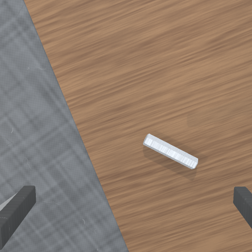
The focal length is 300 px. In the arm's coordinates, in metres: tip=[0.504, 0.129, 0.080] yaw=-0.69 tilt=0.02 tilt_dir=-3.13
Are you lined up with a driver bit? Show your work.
Driver bit: pixel (170, 151)
Where the gripper would land: (136, 149)
Gap right in the image ≈ 0.025 m
Gap up in the image ≈ 0.001 m
Image right, in the arm's axes = (cos(yaw), sin(yaw)) = (cos(-0.69), sin(-0.69)) = (0.771, -0.637)
Image up, in the arm's axes = (-sin(yaw), cos(yaw)) = (0.637, 0.771)
Move = gap right × image right + gap up × image up = 0.025 × (0.771, -0.637) + 0.001 × (0.637, 0.771) = (0.020, -0.015) m
Target = tip + move = (0.504, 0.129) + (0.020, -0.015) = (0.524, 0.114) m
Length of the move = √(0.020² + (-0.015)²) = 0.025 m
Lined up (within 0.02 m)? 0.025 ≥ 0.02, so no
